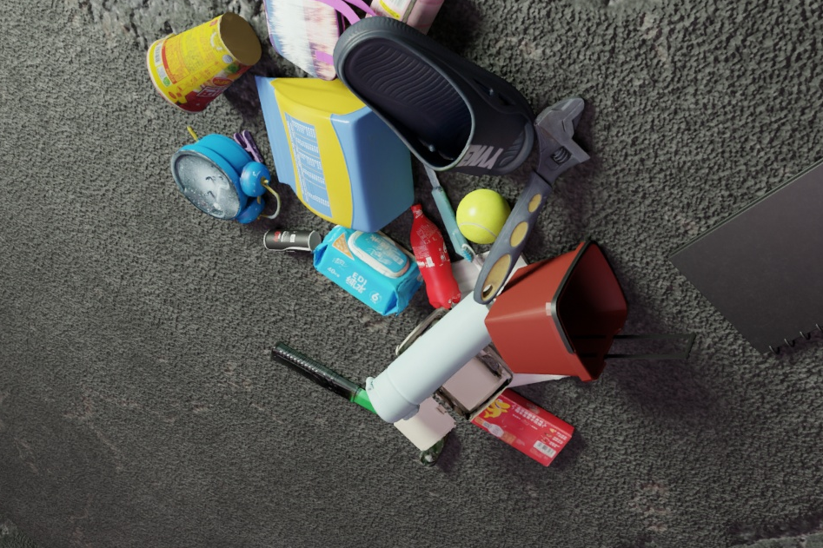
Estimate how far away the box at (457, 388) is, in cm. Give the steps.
Opposite edges: (399, 431), (489, 347)
True span parallel to the image plane ~ 17.5 cm
Apparent span = sqrt((489 - 399)**2 + (431 - 347)**2) = 123 px
Focal length ~ 800 px
Depth = focal length * true span / apparent span = 800 * 17.5 / 123 = 113.8 cm
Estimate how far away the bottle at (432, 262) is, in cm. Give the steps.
Opposite edges: (414, 204), (448, 308)
True span parallel to the image plane ~ 14.2 cm
Apparent span = sqrt((448 - 414)**2 + (308 - 204)**2) = 109 px
Depth = focal length * true span / apparent span = 800 * 14.2 / 109 = 104.2 cm
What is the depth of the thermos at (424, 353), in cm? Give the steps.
Opposite edges: (374, 410), (488, 312)
True span parallel to the image plane ~ 19.6 cm
Apparent span = sqrt((488 - 374)**2 + (410 - 312)**2) = 150 px
Depth = focal length * true span / apparent span = 800 * 19.6 / 150 = 104.5 cm
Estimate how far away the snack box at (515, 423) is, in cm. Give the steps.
Opposite edges: (489, 404), (563, 448)
True span parallel to the image plane ~ 12.5 cm
Apparent span = sqrt((563 - 489)**2 + (448 - 404)**2) = 86 px
Depth = focal length * true span / apparent span = 800 * 12.5 / 86 = 116.3 cm
